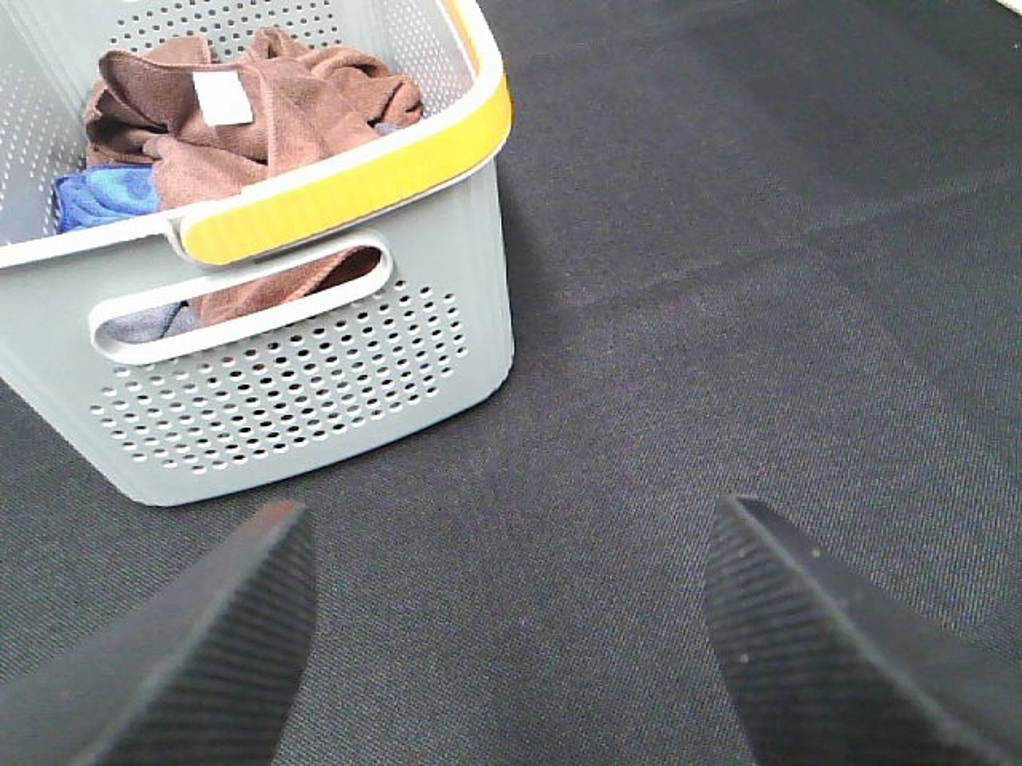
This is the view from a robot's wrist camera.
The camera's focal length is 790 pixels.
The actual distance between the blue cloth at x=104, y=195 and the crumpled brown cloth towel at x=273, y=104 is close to 5 in.
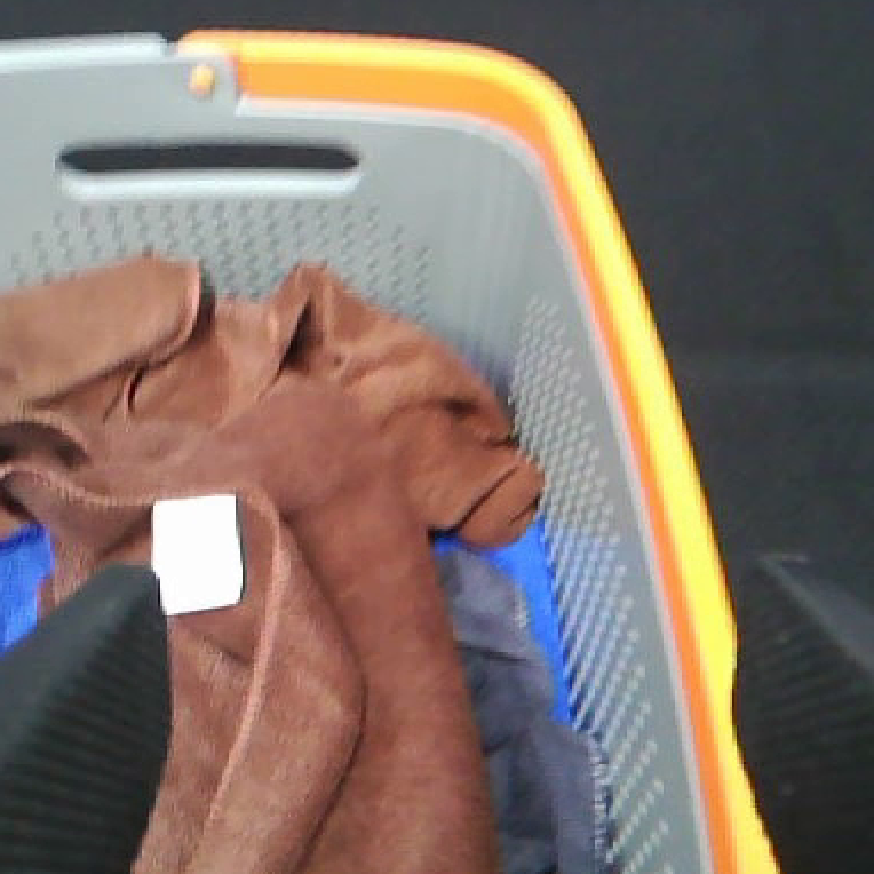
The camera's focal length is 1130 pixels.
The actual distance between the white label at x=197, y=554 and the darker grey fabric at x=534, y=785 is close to 5 in.
